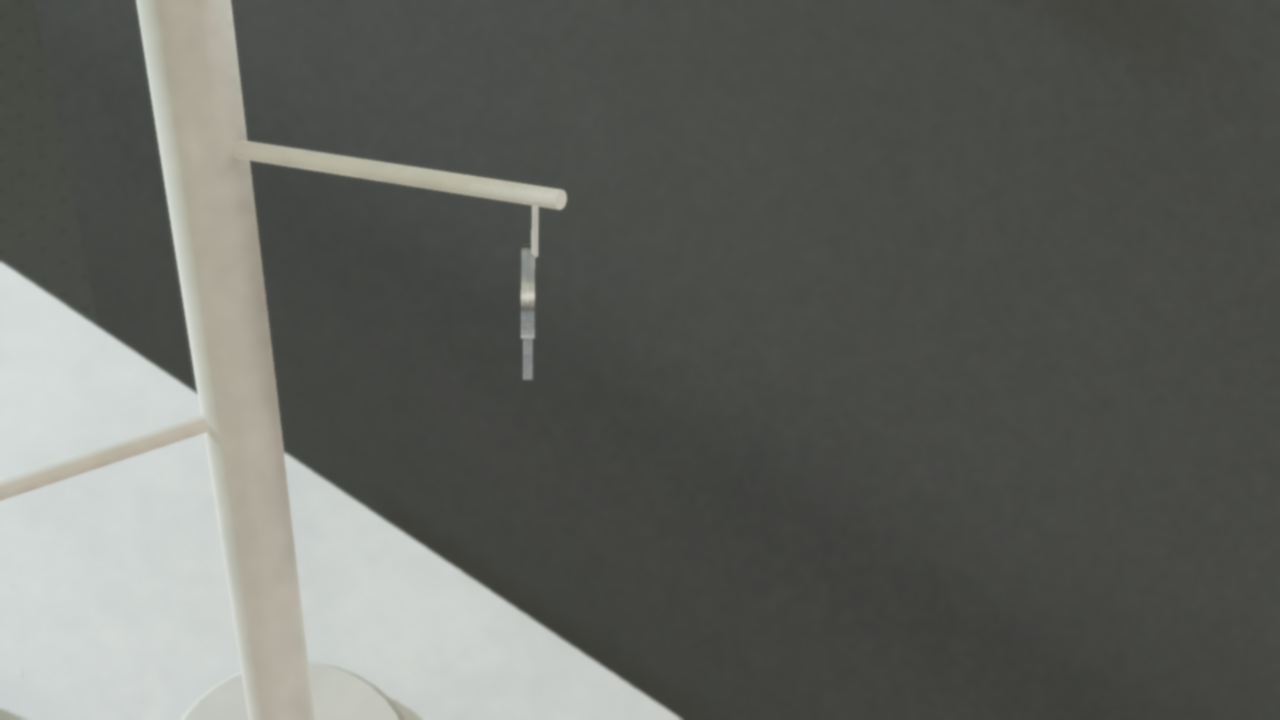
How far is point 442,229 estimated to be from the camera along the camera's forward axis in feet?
4.123

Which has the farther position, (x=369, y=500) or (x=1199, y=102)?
(x=369, y=500)

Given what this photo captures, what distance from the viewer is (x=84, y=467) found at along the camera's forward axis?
2.923ft

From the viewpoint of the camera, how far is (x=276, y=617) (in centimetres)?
100.2

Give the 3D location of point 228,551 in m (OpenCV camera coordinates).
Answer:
(-0.146, 0.068, 0.972)

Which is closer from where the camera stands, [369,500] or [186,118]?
[186,118]

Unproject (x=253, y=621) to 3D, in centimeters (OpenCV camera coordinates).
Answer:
(-14.1, 9.5, 100.3)

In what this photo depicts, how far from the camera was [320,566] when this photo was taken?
3.906 feet

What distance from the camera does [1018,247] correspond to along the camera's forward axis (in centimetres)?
100.5

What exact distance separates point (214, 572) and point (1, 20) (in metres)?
1.495

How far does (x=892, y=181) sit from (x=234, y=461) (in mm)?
272

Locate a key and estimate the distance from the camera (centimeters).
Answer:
(527, 307), 76.4 centimeters

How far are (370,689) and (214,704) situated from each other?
64 mm

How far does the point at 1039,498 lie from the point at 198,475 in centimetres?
37.4

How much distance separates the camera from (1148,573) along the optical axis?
1086 millimetres

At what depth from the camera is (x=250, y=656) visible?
1025 millimetres

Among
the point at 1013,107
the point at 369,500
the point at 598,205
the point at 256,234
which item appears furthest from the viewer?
the point at 369,500

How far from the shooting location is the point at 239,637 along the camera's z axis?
1.020 meters
